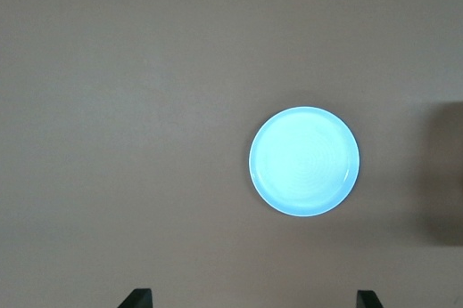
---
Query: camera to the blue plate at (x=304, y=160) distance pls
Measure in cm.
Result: Estimated at 59.6 cm.
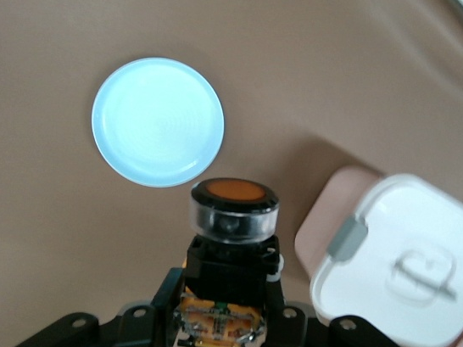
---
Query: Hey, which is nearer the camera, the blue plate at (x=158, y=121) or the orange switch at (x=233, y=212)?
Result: That would be the orange switch.
